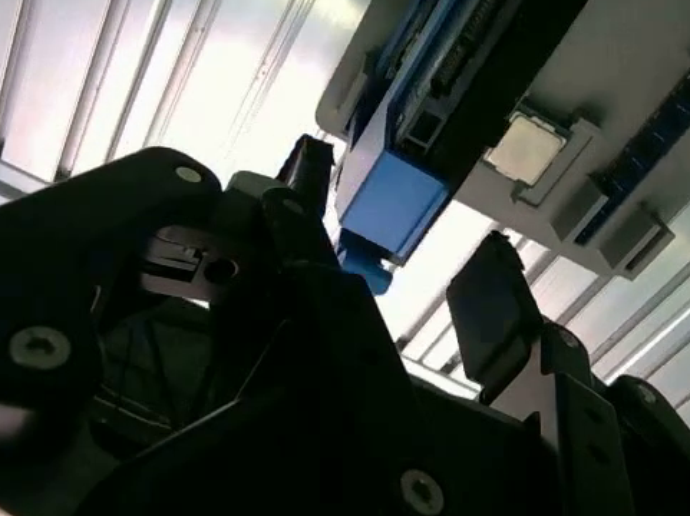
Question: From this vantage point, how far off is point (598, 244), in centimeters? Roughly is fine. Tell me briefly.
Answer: Point (598, 244) is at a depth of 33 cm.

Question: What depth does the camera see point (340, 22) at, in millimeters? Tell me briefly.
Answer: The camera is separated from point (340, 22) by 286 mm.

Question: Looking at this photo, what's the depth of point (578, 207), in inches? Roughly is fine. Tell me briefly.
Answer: The distance from the camera to point (578, 207) is 12 in.

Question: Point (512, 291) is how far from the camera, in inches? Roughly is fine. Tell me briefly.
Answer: Point (512, 291) sits 5 in from the camera.

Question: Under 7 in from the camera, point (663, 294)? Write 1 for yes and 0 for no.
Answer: 0

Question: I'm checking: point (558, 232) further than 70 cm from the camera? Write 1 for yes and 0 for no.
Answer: 0

